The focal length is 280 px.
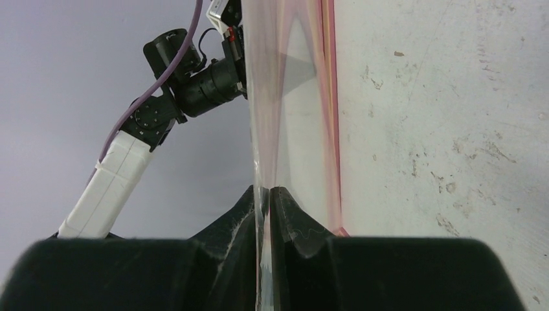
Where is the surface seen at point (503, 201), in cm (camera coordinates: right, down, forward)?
(13.8, 2.7, 16.5)

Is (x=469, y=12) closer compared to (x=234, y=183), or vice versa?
(x=469, y=12)

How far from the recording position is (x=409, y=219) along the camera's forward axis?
26.0 cm

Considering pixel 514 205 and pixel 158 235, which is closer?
pixel 514 205

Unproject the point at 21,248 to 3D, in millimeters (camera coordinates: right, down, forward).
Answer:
(-596, 221, 658)

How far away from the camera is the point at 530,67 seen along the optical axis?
13.8 cm

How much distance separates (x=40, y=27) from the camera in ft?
1.667

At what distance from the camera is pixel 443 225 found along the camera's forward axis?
0.218 meters

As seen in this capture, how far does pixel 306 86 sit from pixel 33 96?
545 millimetres

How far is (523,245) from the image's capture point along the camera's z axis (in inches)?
6.26

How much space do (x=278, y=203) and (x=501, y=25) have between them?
5.99 inches

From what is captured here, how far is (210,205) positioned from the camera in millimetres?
736

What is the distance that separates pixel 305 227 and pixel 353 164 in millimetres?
280

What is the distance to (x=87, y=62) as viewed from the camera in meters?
0.548

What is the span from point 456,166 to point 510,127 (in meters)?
0.047

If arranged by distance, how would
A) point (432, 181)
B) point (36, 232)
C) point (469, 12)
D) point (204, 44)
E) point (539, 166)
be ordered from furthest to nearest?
point (36, 232)
point (204, 44)
point (432, 181)
point (469, 12)
point (539, 166)

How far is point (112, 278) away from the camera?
0.031m

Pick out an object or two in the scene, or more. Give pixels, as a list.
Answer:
- clear transparent sheet (285, 96)
